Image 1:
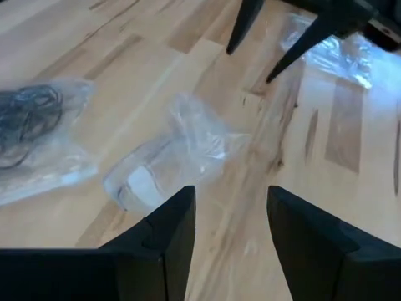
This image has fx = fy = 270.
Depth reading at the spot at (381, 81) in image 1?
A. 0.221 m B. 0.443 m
B.
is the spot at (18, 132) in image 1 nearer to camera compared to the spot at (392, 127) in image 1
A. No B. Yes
B.
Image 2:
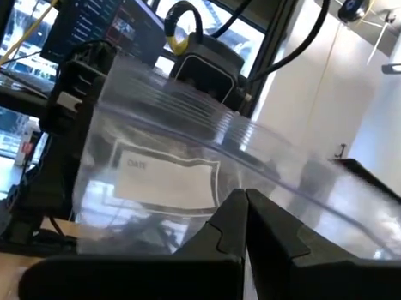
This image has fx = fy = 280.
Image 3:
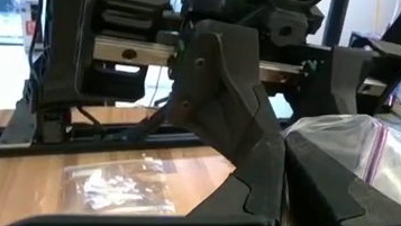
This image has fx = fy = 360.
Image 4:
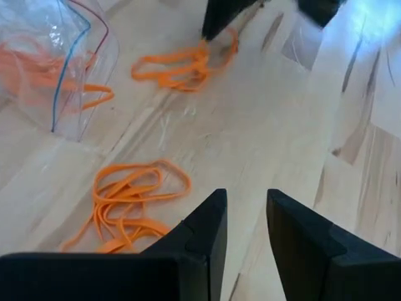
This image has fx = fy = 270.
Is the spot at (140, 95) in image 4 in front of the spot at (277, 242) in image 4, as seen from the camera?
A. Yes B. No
B.
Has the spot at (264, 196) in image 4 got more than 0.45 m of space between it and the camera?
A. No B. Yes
A.
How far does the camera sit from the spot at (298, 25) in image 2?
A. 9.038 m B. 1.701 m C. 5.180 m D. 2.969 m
D.
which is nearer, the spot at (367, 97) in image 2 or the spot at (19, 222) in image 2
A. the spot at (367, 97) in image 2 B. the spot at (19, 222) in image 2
B.
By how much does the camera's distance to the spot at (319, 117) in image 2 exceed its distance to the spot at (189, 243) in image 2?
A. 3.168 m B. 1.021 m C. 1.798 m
A.
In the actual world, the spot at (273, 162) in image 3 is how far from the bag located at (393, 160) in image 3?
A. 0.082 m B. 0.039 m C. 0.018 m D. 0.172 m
B.
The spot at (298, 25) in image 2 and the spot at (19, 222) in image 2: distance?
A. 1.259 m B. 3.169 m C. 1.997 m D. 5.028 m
B.
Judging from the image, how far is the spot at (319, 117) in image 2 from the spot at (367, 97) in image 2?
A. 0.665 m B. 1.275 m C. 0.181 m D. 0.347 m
A.
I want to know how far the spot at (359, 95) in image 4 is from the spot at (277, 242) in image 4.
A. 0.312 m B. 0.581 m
A.
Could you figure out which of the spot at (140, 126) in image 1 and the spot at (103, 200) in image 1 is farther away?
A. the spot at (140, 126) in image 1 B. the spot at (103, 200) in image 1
A.
